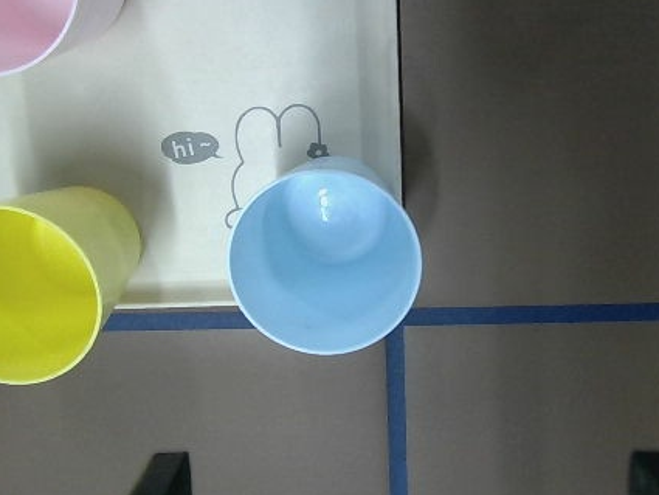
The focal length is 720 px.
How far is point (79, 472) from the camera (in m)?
0.403
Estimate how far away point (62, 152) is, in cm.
35.5
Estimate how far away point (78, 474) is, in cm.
40.4
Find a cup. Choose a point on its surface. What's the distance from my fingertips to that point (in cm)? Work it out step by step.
Where the fingertips would meet: at (416, 465), depth ≈ 16.0 cm
Cup: at (20, 278), depth ≈ 33.6 cm
Forward = object depth - fingertip depth = 33.6 - 16.0 = 17.6 cm
Right of the fingertips ≈ -17.1 cm
Down from the fingertips ≈ -2.4 cm
Distance = √(forward² + right² + down²) = √(17.6² + (-17.1)² + (-2.4)²) = 24.7 cm
